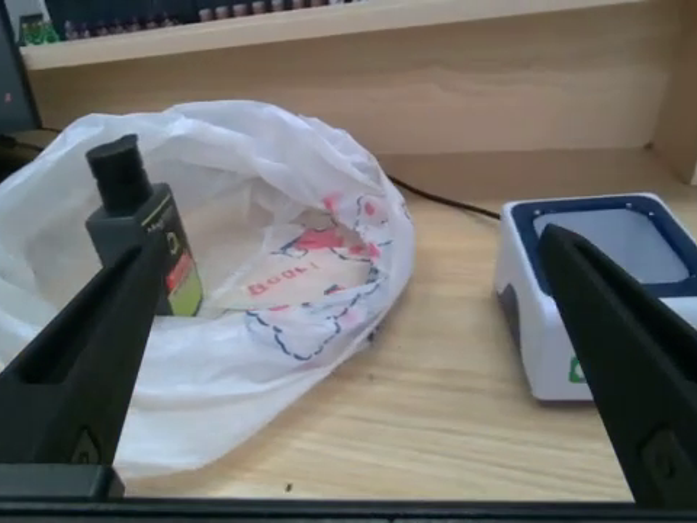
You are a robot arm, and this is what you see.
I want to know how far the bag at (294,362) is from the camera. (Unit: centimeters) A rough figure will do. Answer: 28 centimeters.
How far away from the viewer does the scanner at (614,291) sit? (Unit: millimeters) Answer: 101 millimeters.
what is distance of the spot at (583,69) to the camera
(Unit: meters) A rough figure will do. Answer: 0.53 meters.
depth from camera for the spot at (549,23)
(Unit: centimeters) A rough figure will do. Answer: 51 centimeters.
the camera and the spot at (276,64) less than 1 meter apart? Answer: Yes.
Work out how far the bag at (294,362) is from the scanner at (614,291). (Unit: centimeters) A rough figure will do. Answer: 20 centimeters.
